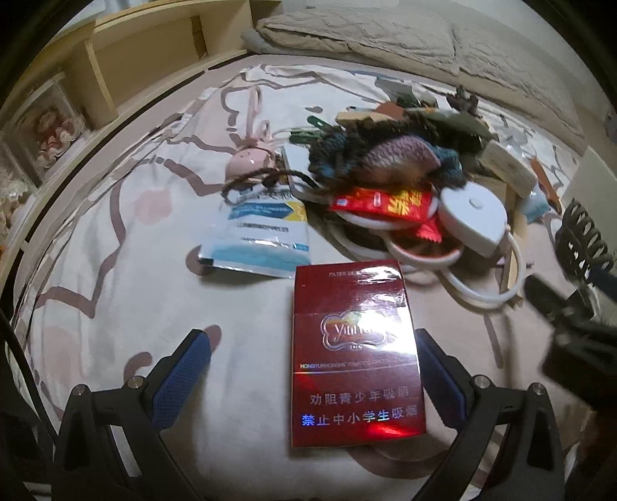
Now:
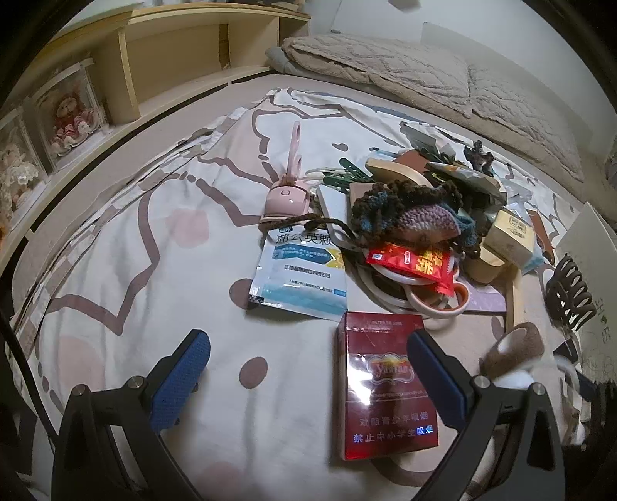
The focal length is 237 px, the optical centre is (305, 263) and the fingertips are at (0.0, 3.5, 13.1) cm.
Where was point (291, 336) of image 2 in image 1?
[247, 300]
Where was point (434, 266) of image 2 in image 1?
[410, 206]
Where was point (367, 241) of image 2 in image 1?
[329, 187]
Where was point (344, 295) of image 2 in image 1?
[305, 249]
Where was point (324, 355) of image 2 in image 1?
[281, 319]
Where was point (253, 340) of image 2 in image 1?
[207, 307]
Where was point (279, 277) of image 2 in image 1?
[230, 236]
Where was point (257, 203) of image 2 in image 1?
[220, 171]
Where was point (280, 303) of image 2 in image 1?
[231, 264]
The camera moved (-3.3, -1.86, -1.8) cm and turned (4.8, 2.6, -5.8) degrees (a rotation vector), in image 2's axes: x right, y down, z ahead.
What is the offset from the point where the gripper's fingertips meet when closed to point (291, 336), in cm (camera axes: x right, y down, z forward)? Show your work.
In image 1: (247, 300)
Lens distortion: small
Corrected for the turn = (247, 300) rotated by (-4.8, -2.6, 5.8) degrees = (230, 314)
Shift in x = 230 - 291 = -61 px
Pixels from centre = 230 - 305 = -75 px
Depth = (focal length * move right - pixels from centre * move ahead) / shift = (237 * (-3.3) - (-75) * (-1.8)) / (-61) = (-782.1 - 135) / (-61) = -917.1 / (-61) = 15.0 cm
Right of the camera ≈ -0.9 cm
Down from the camera ≈ 4.8 cm
From the fingertips = (right, down, depth) - fingertips = (-0.9, 4.8, 15.0) - (0.0, 3.5, 13.1) = (-0.9, 1.3, 1.9) cm
Between the fingers? no
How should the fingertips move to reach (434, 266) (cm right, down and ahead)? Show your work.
In image 1: (410, 206)
Lens distortion: too large to triangulate
Depth by eye ≈ 15.3 cm
Right of the camera ≈ 9.2 cm
Down from the camera ≈ 0.2 cm
From the fingertips = (right, down, depth) - fingertips = (9.2, 0.2, 15.3) - (0.0, 3.5, 13.1) = (9.2, -3.3, 2.2) cm
Between the fingers? no
